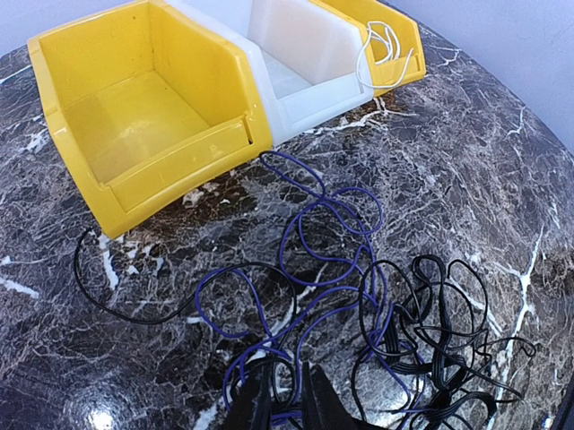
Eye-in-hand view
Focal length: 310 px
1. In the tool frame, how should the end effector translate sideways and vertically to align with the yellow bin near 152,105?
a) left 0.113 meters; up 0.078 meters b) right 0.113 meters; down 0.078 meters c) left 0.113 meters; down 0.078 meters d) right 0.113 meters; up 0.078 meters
a
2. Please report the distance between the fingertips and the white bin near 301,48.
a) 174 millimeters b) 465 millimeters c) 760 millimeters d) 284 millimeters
d
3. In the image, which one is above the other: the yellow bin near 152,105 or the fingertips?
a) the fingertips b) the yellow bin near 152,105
b
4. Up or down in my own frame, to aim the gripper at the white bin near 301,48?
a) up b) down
a
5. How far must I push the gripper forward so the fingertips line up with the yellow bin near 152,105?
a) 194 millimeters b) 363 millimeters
a
